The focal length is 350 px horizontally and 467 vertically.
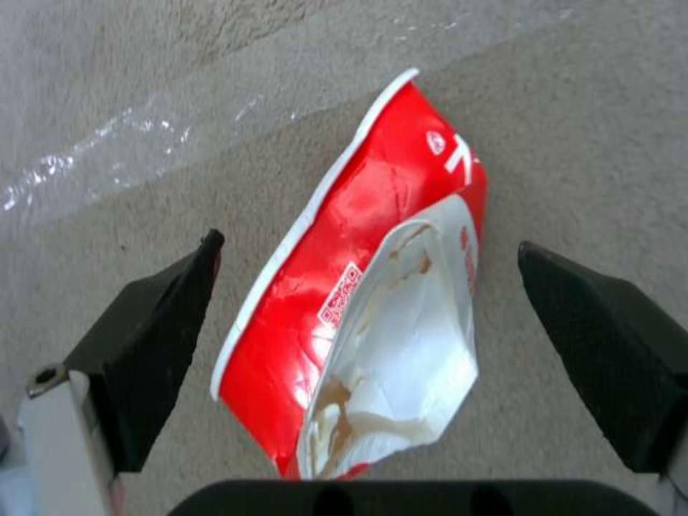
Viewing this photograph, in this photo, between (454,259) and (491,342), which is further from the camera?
(491,342)

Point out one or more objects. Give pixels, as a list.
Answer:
- red-and-white wrapper (365, 287)

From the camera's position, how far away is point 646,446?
74mm

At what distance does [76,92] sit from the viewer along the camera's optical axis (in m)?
0.231

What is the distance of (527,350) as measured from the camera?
16.2 cm

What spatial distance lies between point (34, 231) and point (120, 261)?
7.2cm

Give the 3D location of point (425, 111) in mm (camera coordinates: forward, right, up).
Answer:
(156, 35, 49)

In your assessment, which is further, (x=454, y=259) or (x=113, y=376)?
(x=454, y=259)

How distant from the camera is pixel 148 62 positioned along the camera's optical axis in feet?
0.720

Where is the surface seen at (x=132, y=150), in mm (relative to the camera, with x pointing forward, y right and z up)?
(216, -131, 50)

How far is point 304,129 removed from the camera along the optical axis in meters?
0.191

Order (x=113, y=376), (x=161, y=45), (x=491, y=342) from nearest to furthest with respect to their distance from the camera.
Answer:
(x=113, y=376)
(x=491, y=342)
(x=161, y=45)

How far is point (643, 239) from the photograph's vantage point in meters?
0.149

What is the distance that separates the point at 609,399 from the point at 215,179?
0.626ft

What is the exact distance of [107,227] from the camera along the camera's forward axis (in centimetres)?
21.5

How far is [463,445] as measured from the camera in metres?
0.162

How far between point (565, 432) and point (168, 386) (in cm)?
16.1
